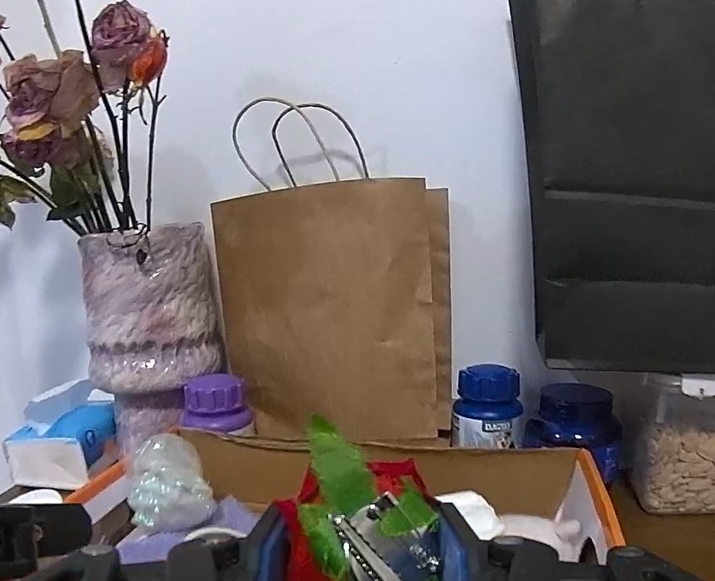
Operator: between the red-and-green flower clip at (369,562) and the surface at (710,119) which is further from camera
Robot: surface at (710,119)
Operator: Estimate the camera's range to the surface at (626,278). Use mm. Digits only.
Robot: 358
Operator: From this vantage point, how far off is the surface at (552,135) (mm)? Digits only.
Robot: 368
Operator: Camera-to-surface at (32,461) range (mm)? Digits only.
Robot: 459
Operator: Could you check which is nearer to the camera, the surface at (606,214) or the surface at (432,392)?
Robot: surface at (606,214)
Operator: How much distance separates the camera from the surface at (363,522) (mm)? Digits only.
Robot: 116
